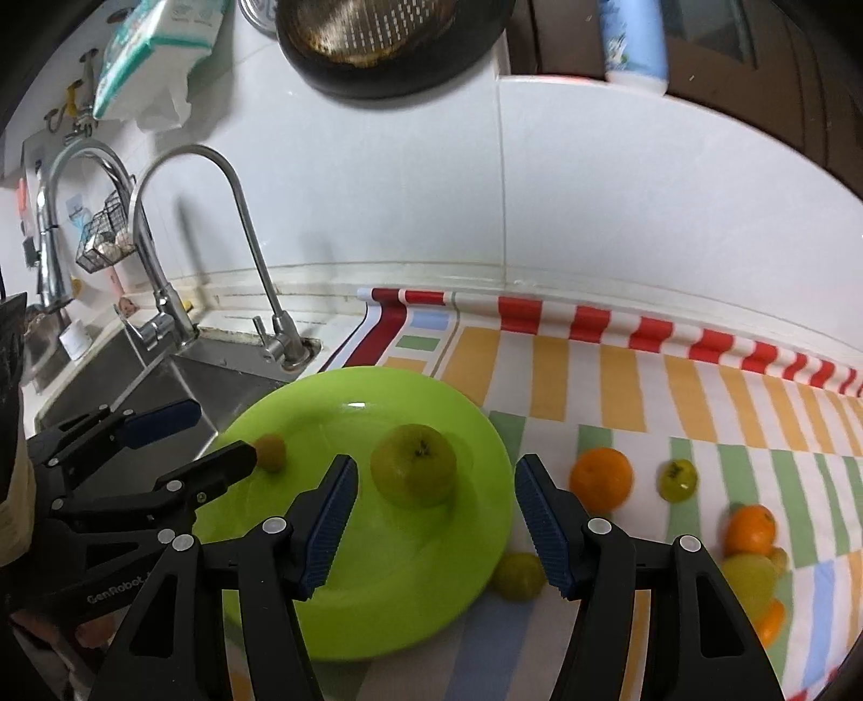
(1) Please state where the large green apple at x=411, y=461 is relative to the camera as three numbers (x, y, z) in mm, using axes x right, y forward, z up.
Solution: -13, 170, -47
